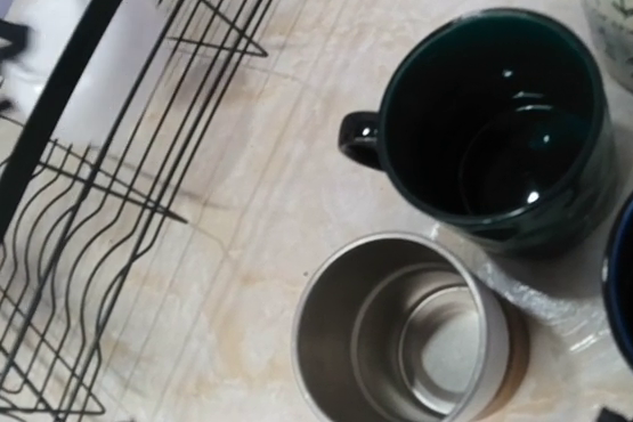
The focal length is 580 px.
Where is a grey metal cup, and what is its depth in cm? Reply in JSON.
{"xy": [402, 335], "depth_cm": 27.9}
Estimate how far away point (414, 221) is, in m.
0.305
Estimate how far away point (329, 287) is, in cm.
22.8
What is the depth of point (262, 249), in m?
0.347
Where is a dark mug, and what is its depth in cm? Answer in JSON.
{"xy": [491, 131], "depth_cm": 28.9}
